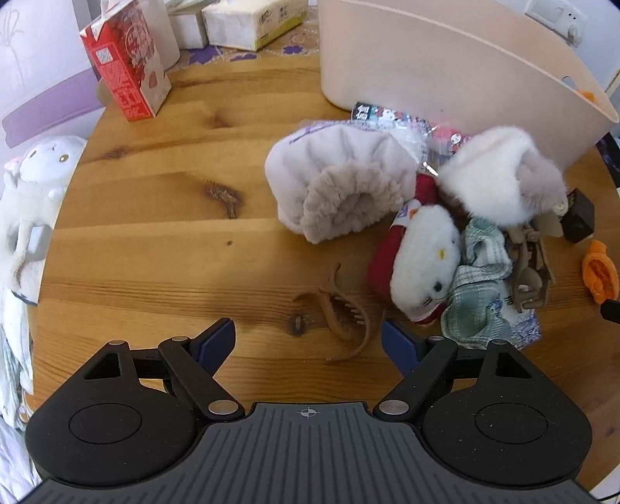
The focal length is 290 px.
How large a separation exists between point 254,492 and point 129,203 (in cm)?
24.8

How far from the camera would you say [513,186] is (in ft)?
0.440

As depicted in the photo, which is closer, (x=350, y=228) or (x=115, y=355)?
(x=115, y=355)

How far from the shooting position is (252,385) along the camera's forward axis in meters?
0.174

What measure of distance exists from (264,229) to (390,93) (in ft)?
0.500

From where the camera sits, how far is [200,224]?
8.15 inches

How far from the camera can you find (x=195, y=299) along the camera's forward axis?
0.190 metres

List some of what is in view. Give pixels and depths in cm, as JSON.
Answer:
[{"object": "white cat plush", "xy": [424, 259], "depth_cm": 15.4}, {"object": "red carton", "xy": [124, 62], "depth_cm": 16.4}, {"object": "white fluffy toy", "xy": [500, 174], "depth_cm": 13.9}, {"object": "wooden table", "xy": [154, 252], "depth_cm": 20.0}, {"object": "grey fluffy hat", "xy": [333, 186], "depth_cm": 15.9}, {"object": "green cloth", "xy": [478, 287], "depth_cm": 14.0}]

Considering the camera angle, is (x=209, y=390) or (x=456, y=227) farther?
(x=456, y=227)

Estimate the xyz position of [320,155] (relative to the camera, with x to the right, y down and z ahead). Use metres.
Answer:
(0.004, -0.060, 0.154)

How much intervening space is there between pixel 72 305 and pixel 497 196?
1.080 feet

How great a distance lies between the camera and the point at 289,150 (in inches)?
6.14

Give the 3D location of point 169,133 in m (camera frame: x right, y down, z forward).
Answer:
(-0.141, -0.128, 0.236)

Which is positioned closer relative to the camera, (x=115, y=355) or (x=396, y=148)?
(x=115, y=355)

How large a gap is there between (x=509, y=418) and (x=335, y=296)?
0.146 meters

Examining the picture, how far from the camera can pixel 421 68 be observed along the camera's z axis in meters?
0.167

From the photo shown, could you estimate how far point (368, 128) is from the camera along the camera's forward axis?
15.7cm

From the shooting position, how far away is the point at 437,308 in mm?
158
